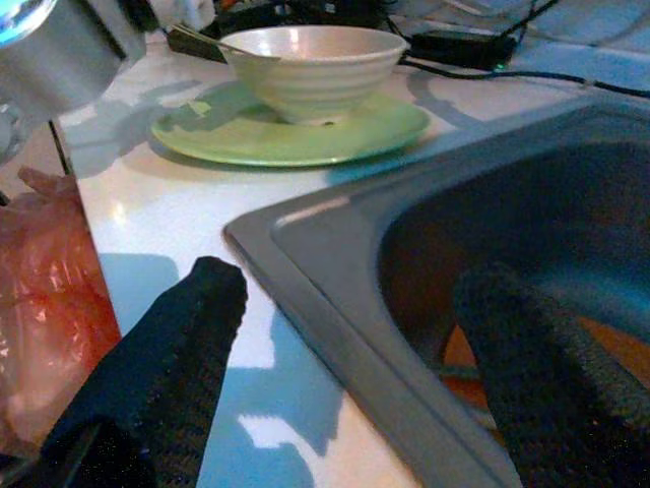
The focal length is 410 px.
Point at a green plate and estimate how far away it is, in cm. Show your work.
Position in the image: (224, 126)
Endpoints: (161, 117), (415, 137)
Size in the image = √((415 − 161)² + (137 − 117)²) = 255 px
True size ≈ 22.0 cm
Distance = focal length × true size ÷ size in the image = 410 × 22.0 ÷ 255 = 35.4 cm
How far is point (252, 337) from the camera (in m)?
0.179
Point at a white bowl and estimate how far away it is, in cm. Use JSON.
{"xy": [321, 70], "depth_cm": 29.5}
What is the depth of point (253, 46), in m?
0.388
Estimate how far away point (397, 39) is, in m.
0.352
